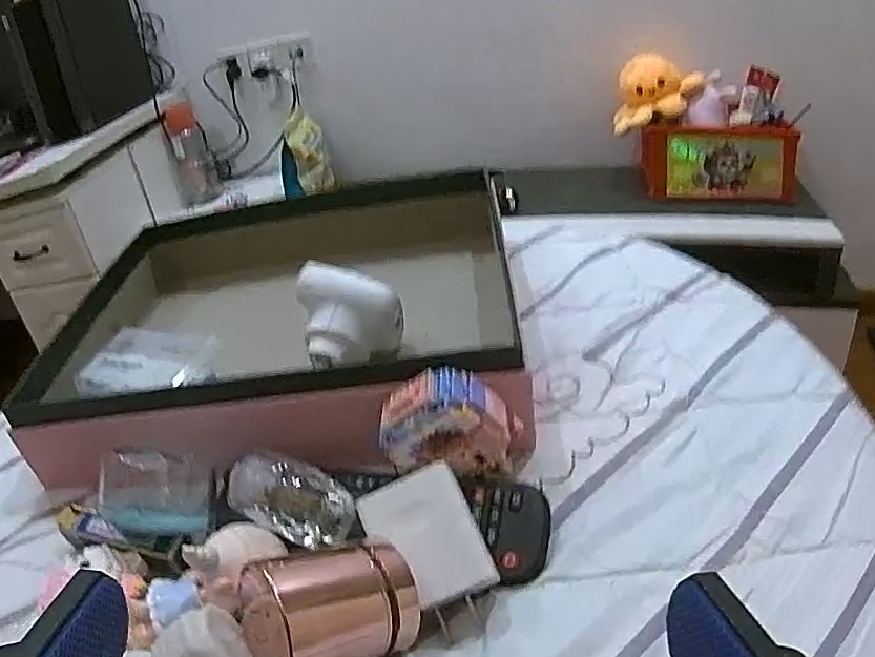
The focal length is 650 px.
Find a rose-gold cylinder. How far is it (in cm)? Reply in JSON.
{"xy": [314, 611], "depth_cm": 19.8}
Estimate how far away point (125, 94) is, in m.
1.30
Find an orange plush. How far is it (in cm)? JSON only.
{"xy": [653, 88], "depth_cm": 107.9}
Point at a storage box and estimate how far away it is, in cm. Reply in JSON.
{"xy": [222, 274], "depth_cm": 49.9}
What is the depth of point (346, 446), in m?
0.30
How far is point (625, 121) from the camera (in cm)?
114.6
